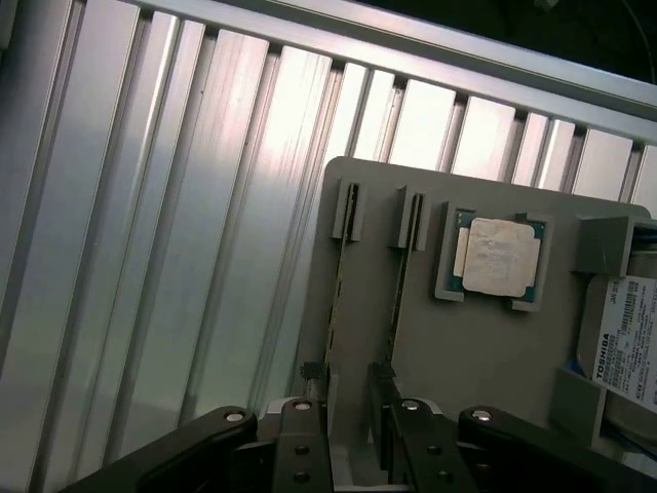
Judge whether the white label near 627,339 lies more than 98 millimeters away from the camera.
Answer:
yep
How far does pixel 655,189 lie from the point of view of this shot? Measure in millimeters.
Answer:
259 millimeters
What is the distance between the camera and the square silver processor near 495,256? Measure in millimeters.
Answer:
233 millimeters
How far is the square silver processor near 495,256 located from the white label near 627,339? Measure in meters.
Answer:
0.077 meters
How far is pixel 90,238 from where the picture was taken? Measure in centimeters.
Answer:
24.5 centimeters
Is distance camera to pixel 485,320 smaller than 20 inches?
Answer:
yep
